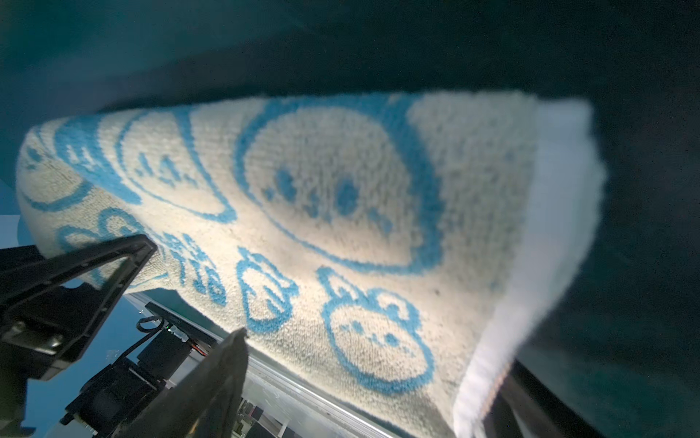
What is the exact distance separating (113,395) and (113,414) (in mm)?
23

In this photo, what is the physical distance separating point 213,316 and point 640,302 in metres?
0.173

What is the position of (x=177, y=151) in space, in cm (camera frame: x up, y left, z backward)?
(1.6, 5.6, -7.9)

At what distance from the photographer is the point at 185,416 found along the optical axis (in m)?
0.063

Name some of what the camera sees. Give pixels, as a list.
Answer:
- towel (341, 190)

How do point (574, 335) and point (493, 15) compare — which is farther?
point (574, 335)

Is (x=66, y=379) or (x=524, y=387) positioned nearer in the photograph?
(x=524, y=387)

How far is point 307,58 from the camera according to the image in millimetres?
61

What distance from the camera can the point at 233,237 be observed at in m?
0.095

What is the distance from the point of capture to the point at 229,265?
4.32 inches

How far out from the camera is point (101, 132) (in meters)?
0.094

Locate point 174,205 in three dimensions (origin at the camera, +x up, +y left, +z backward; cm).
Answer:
(0.0, 7.3, -10.1)

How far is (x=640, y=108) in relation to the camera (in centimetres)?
4.2

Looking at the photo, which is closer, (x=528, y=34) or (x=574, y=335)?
(x=528, y=34)

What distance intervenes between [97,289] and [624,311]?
0.241m

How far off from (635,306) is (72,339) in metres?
0.250

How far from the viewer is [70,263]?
0.445ft

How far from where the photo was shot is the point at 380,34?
0.170 ft
